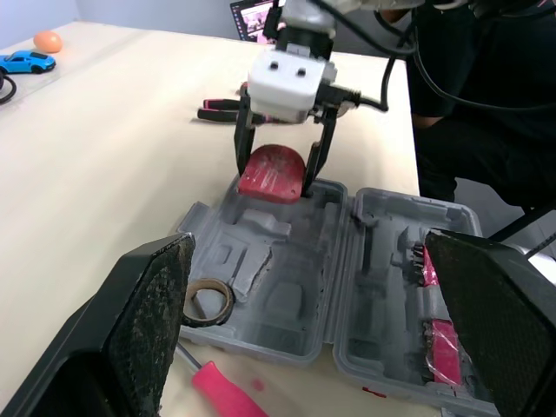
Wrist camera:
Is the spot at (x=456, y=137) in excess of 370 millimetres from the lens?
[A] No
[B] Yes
[B] Yes
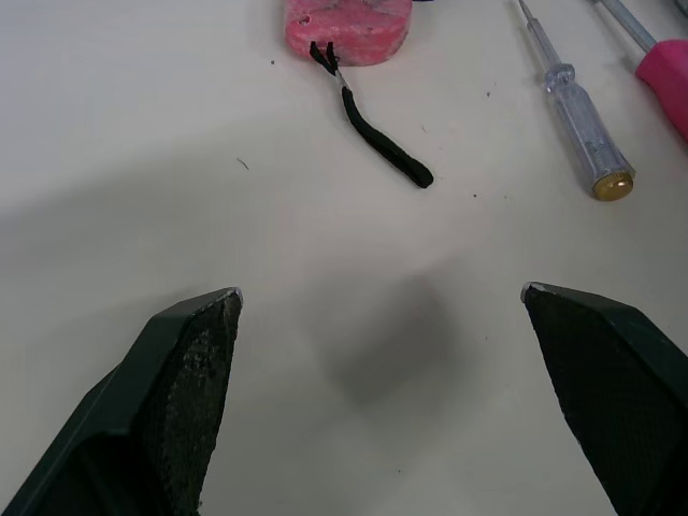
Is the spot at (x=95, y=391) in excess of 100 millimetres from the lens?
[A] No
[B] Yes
[A] No
